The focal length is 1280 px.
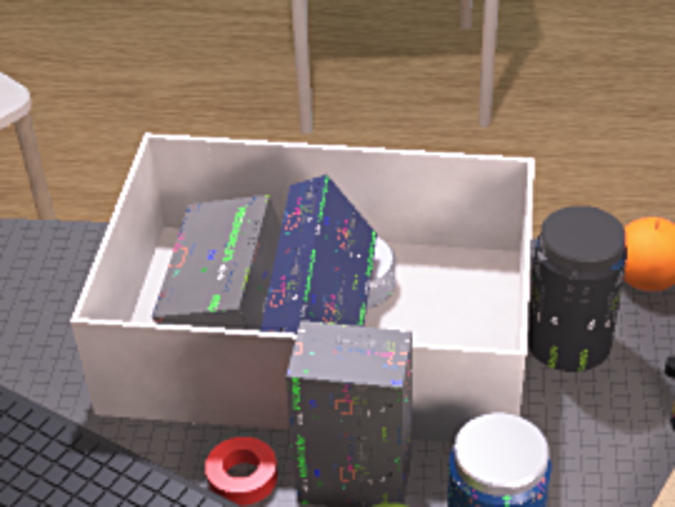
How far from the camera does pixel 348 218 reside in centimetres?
119.5

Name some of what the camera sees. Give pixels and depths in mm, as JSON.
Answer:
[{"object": "jar", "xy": [576, 288], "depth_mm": 1102}, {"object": "box", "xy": [221, 265], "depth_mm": 1187}]

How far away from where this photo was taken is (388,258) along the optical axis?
1.249 meters

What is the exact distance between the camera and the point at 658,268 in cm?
121.3

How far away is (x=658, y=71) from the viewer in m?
2.867

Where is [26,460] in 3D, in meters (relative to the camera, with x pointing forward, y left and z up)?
(1.104, 0.266, -0.178)

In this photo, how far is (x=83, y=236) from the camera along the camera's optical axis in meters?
1.345

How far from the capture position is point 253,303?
1.174m

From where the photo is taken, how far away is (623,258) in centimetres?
111.0

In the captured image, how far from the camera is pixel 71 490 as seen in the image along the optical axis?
1.079m

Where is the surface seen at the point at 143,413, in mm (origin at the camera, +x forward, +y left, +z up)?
(1152, 173, -143)
